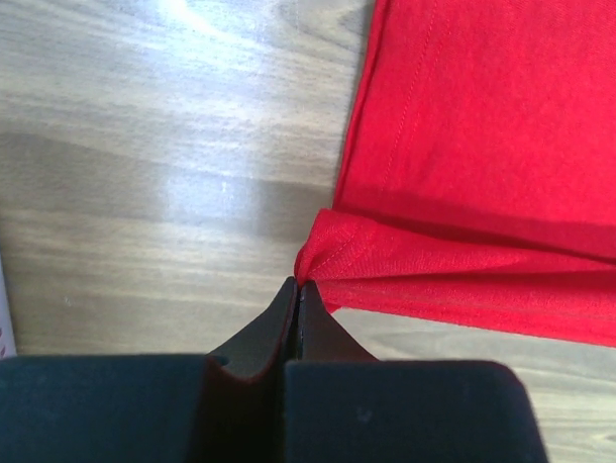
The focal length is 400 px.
Operator: Who is nearer to the camera, the surface at <608, 219> or the surface at <402, 47>? Reply in plain English.
Robot: The surface at <402, 47>.
Operator: Determine whether the surface at <419, 132> is positioned at a distance of less than 12cm from the camera. (yes/no)
Robot: no
Operator: Which is the more faraway one, the surface at <599, 217> or the surface at <84, 23>? Reply in plain English.
Robot: The surface at <599, 217>, by depth.
Operator: Depth estimate for the surface at <394, 318>, please. Use cm. Reply in plain English.
Robot: It's roughly 20.5cm from the lens.
Operator: Quick one: depth of the surface at <97, 331>, in cm? Reply in plain English.
Robot: The surface at <97, 331> sits about 20.7cm away.
